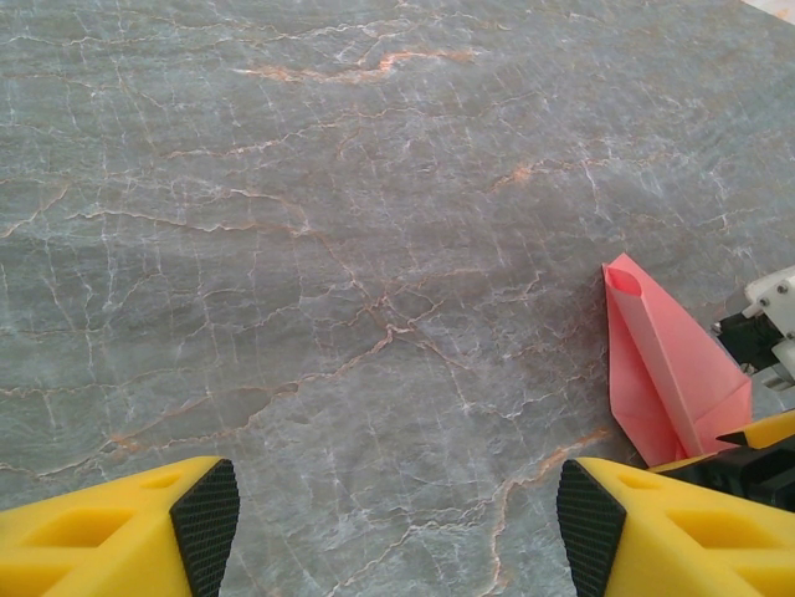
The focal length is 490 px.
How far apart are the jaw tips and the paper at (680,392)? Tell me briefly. About 23.8cm.
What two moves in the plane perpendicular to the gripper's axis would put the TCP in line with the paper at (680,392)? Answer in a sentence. It's 15.7cm right and 9.2cm down.
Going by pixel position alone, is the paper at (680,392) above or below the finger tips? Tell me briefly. The paper at (680,392) appears above the finger tips in the image.
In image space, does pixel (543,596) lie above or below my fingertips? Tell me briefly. Pixel (543,596) appears below the fingertips in the frame.
